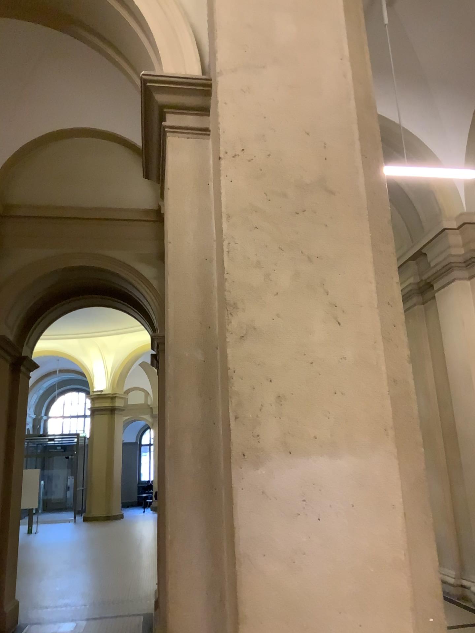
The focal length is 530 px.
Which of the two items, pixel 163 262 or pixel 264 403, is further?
pixel 163 262

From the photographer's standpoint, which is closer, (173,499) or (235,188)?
(173,499)

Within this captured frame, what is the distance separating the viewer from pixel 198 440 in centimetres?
178

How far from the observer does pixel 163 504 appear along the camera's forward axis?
172 cm

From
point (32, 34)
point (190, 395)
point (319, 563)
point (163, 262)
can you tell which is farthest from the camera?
point (32, 34)

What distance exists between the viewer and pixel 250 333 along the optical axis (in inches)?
67.4

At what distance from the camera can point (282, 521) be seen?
1.56 meters

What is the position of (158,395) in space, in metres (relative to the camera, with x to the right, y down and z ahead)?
(-0.27, 0.30, 1.82)

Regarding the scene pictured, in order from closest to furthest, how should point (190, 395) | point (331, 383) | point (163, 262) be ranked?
point (331, 383)
point (190, 395)
point (163, 262)

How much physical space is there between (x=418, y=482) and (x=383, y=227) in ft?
3.11

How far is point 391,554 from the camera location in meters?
1.58

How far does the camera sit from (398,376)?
194 centimetres

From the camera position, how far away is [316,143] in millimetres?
1962

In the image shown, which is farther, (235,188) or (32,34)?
(32,34)

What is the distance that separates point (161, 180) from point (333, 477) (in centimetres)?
124

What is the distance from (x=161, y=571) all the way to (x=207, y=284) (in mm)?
984

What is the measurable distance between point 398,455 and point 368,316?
47 centimetres

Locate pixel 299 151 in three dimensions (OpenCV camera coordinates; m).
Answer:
(0.23, -0.58, 1.94)

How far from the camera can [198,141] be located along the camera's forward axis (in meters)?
2.10

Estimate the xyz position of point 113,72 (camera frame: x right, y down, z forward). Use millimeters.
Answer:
(-660, -1281, 2834)

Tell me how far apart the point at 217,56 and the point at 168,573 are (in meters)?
1.89

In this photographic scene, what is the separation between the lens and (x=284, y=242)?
1.83 metres

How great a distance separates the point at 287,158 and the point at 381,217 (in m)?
0.44
